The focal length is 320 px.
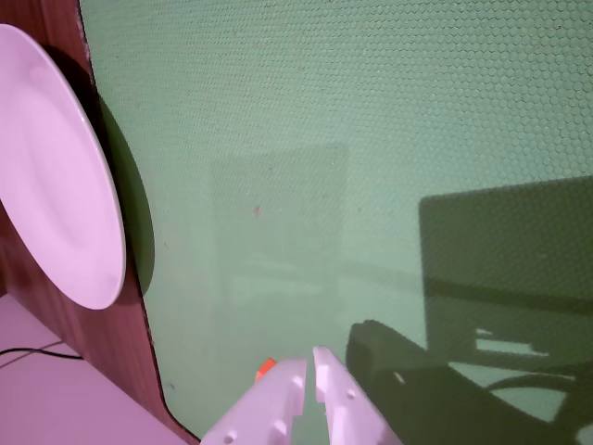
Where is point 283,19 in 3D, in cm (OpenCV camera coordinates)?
(0.4, -7.3, 10.4)

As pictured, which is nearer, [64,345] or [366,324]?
[366,324]

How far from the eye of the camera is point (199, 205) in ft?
0.529

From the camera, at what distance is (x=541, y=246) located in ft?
0.274

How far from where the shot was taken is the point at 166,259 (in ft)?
0.651

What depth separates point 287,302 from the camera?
0.147 m

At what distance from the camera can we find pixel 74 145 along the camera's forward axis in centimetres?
20.1

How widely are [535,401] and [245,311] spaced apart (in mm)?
119

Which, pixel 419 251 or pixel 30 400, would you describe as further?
pixel 30 400

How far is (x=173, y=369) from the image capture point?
9.70 inches

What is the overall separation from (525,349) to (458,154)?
2.38 inches

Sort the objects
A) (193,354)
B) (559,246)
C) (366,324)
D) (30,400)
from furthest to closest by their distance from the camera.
(30,400) > (193,354) > (366,324) > (559,246)

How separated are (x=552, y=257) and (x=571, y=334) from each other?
23 mm

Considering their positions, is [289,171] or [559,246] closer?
[559,246]

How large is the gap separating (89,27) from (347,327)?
194 millimetres

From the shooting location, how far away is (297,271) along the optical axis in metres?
0.137

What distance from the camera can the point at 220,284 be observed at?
0.174 meters

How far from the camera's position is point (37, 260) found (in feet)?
0.936

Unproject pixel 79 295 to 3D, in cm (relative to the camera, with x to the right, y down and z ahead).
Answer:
(-15.4, 4.2, 25.9)

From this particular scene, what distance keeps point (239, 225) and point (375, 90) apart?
0.080m

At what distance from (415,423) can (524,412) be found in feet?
0.130

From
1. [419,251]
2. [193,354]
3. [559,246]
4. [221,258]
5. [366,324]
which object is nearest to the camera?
[559,246]

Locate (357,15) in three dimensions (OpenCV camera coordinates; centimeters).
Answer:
(2.5, -6.5, 9.1)
